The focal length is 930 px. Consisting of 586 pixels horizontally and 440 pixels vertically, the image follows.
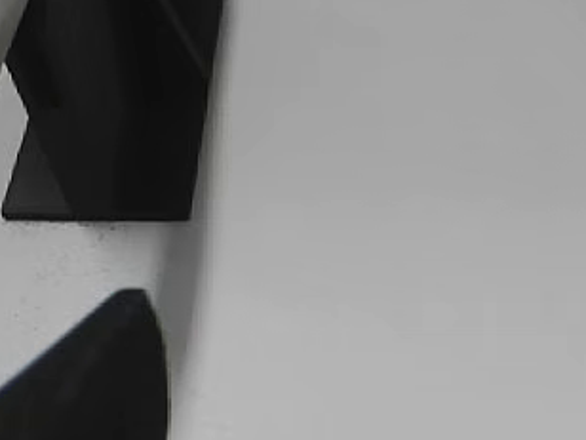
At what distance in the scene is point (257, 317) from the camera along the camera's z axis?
39.1cm

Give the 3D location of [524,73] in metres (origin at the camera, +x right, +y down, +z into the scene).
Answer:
(0.115, -0.073, 0.454)

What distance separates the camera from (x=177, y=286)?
0.401m

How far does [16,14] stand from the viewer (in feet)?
0.993

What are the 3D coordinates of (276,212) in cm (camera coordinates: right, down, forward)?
(-0.7, -0.3, 41.8)

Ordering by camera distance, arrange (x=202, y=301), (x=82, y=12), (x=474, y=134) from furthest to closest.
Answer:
(x=474, y=134), (x=202, y=301), (x=82, y=12)

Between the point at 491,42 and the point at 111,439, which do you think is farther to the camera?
the point at 491,42

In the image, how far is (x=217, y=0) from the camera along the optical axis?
1.598ft

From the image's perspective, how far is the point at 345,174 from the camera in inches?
16.83

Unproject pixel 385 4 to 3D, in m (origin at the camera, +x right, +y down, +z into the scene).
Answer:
(0.048, -0.113, 0.485)

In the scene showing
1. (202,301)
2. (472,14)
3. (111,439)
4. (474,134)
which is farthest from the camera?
(472,14)

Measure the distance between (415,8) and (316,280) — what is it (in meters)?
0.169

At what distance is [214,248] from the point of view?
0.411 m

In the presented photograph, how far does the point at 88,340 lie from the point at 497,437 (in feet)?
0.922

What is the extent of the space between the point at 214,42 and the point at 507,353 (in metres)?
0.214

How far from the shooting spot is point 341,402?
14.54 inches

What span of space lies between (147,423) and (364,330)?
276mm

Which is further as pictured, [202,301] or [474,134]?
[474,134]

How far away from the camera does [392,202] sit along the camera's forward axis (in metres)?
0.418

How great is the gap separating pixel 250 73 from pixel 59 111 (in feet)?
0.414

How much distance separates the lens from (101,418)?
10.0cm

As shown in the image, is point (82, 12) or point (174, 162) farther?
point (174, 162)

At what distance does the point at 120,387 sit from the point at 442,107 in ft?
1.177
